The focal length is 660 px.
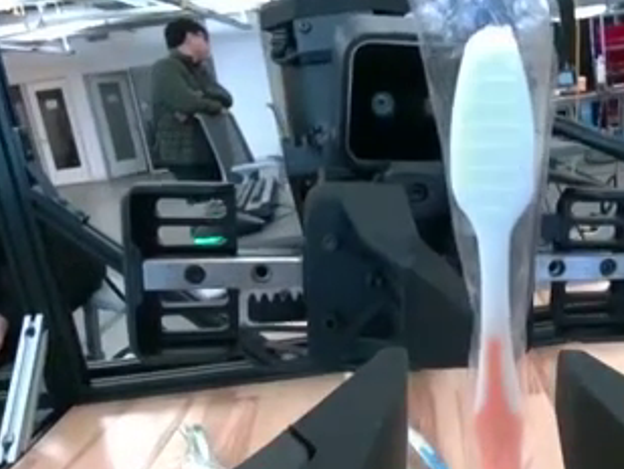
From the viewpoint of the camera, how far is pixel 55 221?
27.95 inches

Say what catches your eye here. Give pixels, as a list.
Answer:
- orange handle [499, 431]

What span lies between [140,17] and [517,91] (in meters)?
5.189

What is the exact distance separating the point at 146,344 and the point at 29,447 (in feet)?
1.747

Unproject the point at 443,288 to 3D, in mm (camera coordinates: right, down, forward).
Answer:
(33, 13, 159)

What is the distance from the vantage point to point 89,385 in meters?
0.760

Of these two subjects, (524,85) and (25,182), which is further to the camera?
(25,182)

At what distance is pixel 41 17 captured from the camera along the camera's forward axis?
4.956m

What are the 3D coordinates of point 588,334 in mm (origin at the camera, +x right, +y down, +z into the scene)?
(103, 37, 231)

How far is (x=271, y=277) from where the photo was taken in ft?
0.714

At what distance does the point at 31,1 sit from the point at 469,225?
542.2 centimetres

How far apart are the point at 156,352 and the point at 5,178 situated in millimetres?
551

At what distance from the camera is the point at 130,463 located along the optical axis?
600mm

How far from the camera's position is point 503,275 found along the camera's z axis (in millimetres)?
106

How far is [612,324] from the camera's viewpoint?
234 millimetres

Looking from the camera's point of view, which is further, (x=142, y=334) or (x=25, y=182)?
(x=25, y=182)

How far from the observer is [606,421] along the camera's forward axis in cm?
7.6
